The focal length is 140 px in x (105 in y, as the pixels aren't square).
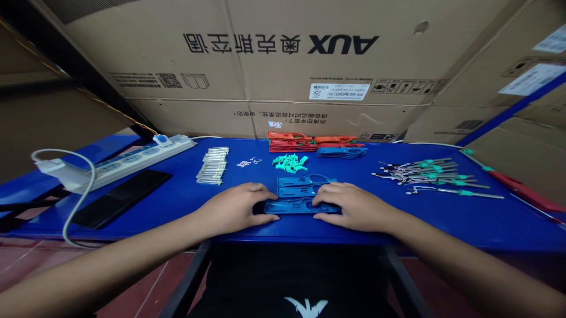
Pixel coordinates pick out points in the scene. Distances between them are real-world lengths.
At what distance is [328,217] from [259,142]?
370 millimetres

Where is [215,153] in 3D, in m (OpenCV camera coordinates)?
(-0.219, -0.020, 0.430)

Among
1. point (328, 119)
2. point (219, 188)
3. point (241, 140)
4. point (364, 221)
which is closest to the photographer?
point (364, 221)

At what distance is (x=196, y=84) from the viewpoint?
360 millimetres

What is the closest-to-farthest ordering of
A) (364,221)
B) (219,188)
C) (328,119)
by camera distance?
1. (364,221)
2. (219,188)
3. (328,119)

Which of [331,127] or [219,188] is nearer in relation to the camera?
[219,188]

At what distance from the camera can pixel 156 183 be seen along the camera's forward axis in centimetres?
34.0

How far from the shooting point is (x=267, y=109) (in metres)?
0.42

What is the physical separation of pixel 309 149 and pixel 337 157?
9.2cm

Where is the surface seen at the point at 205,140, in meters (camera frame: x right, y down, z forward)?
(-0.289, -0.088, 0.500)

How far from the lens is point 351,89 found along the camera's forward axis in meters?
0.36

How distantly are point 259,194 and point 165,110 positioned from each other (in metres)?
0.47

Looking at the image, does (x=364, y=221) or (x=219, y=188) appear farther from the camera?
(x=219, y=188)

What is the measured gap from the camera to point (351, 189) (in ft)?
0.84

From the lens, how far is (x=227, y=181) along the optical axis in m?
0.35

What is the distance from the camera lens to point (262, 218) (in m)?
0.25

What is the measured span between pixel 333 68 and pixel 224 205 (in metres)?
0.42

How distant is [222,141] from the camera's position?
19.64 inches

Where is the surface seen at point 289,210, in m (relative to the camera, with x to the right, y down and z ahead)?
(0.004, 0.135, 0.279)

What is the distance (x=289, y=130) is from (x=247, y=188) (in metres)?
0.31

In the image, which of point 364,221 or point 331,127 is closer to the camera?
point 364,221

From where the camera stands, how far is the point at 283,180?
0.36 m

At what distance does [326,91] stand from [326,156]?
22.9cm
